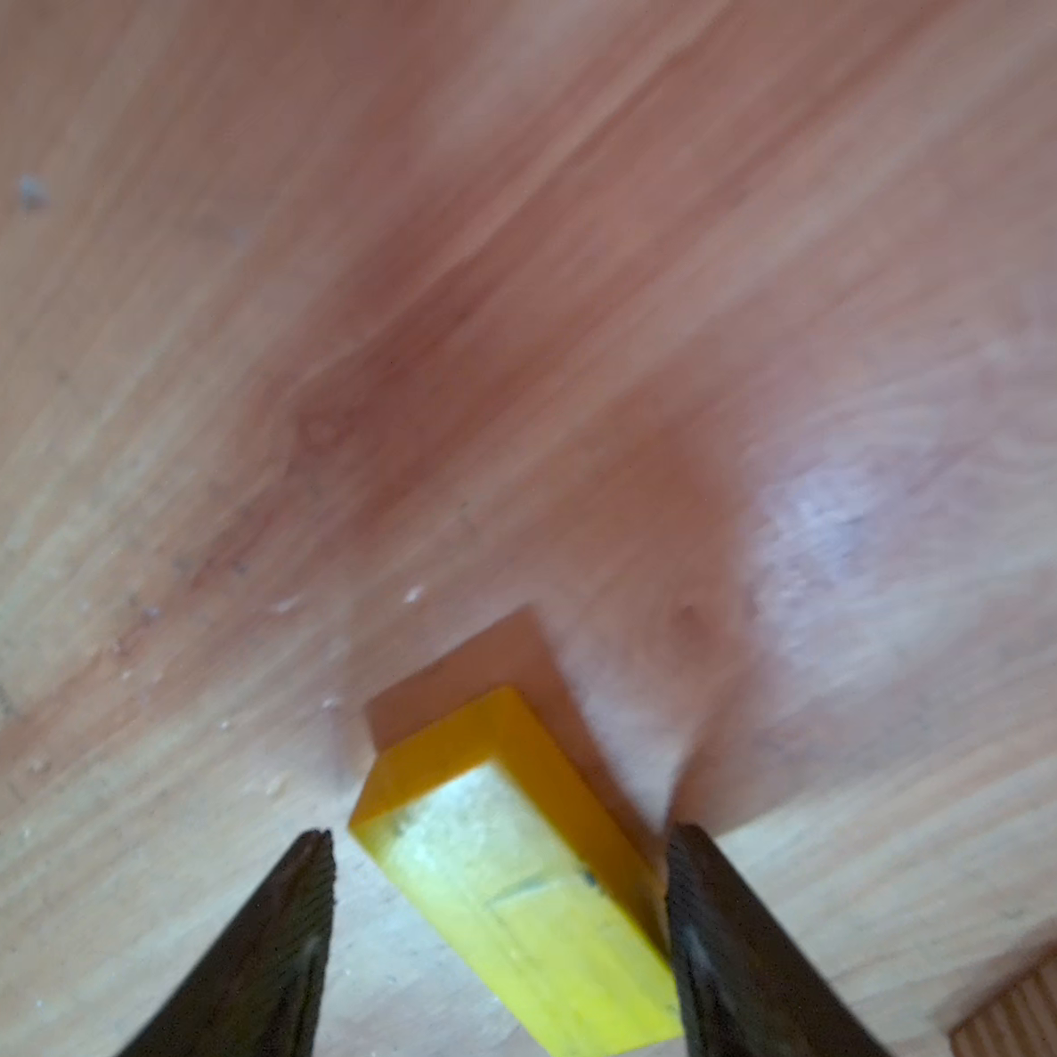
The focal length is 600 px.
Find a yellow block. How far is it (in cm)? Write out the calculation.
Location: (482, 825)
Opposite edges: (455, 950), (617, 827)
Size in pixels = √((617 - 455)² + (950 - 827)²) = 203 px
True size ≈ 3.2 cm
Depth = focal length · true size / size in pixels = 600 · 3.2 / 203 = 9.5 cm
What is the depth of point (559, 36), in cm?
6.3
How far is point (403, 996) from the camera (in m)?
0.126
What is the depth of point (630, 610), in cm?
8.6
